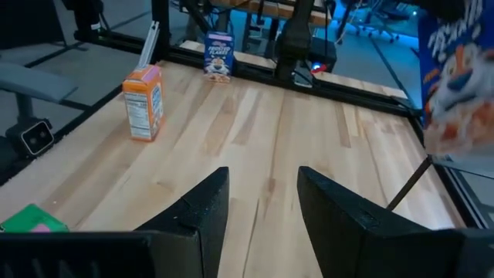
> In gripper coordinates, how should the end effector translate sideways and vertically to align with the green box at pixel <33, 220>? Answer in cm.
You'd move 18.4 centimetres to the left and 8.0 centimetres down.
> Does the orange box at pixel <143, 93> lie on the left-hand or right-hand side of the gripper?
I'm going with left.
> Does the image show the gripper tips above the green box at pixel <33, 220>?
Yes.
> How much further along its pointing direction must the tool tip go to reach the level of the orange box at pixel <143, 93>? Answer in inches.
Roughly 12.1 inches ahead of the tips.
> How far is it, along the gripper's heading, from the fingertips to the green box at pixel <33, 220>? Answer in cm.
Roughly 7.3 centimetres.
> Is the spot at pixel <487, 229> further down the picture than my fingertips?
Yes.
